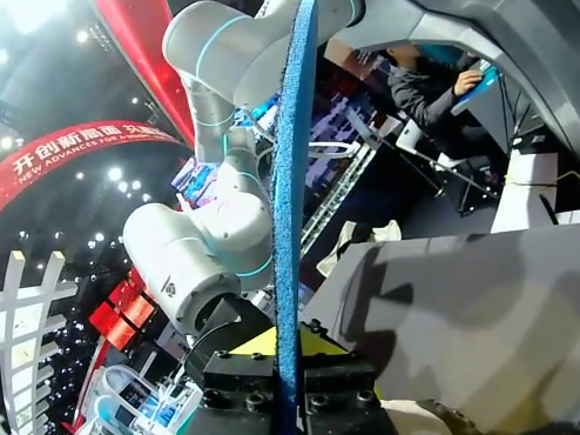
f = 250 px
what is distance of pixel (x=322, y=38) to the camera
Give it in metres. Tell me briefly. Close to 0.31 metres.
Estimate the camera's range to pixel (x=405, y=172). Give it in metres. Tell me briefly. Maybe 2.46 metres.
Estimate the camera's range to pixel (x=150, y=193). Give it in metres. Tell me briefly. It's roughly 5.65 metres from the lens.
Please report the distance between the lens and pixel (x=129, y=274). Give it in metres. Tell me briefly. The camera is 5.71 metres from pixel (x=129, y=274).
